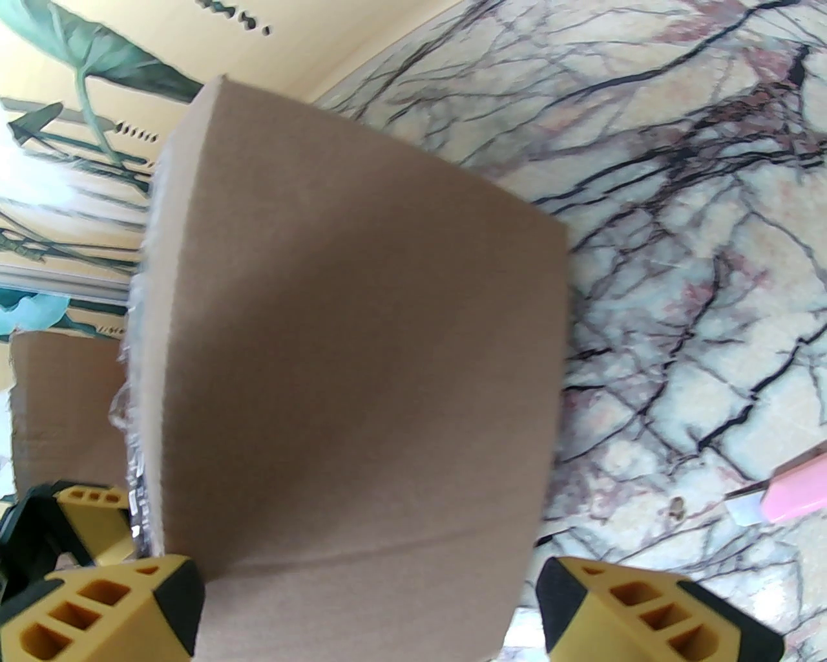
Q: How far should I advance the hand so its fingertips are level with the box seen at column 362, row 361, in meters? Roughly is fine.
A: It's 0.04 m.
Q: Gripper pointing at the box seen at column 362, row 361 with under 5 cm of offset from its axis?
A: Yes.
